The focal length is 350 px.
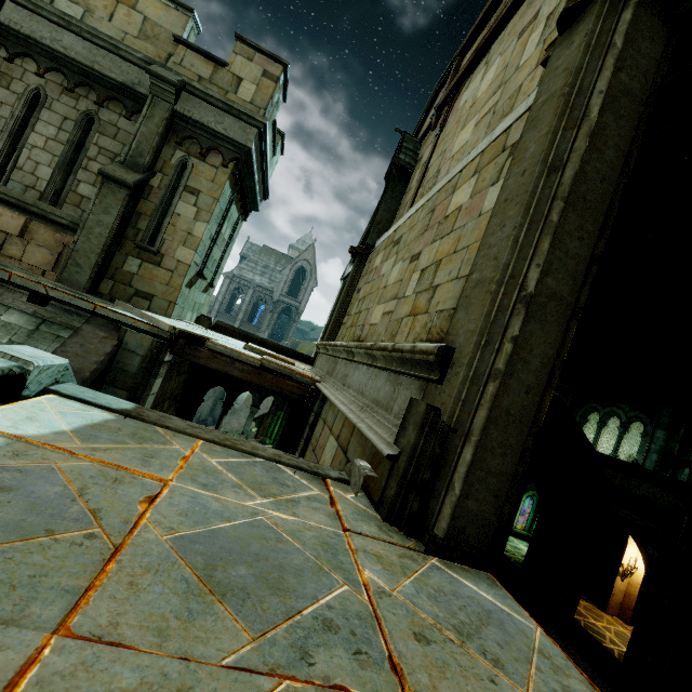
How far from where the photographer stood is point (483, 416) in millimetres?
2277

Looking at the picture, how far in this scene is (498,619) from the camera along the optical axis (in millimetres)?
1758

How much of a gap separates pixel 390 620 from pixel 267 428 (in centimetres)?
1413

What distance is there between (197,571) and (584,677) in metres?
1.77

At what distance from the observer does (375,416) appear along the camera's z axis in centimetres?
361

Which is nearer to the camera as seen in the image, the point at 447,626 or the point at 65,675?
the point at 65,675

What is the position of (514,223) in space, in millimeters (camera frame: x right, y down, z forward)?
(1235, -901, 2541)

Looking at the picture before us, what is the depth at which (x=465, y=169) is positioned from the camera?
16.7ft

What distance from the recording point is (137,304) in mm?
7602

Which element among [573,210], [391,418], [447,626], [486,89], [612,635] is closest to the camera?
[447,626]

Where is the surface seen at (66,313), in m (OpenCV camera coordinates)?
(-4.74, -0.56, 5.87)

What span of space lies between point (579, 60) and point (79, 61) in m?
9.32

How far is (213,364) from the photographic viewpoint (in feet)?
20.9

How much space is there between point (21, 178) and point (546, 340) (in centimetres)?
1001

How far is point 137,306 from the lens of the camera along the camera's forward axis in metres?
7.55

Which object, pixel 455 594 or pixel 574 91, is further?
pixel 574 91

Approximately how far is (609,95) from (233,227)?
9584 millimetres

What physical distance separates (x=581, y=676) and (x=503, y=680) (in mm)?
534

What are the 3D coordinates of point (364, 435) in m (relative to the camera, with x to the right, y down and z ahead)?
(0.17, 0.80, 3.10)

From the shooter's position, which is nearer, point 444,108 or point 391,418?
point 391,418

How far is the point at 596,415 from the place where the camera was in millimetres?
32531

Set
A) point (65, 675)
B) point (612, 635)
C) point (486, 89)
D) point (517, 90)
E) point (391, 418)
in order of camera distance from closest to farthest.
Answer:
point (65, 675)
point (391, 418)
point (517, 90)
point (486, 89)
point (612, 635)

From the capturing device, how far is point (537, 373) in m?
2.39
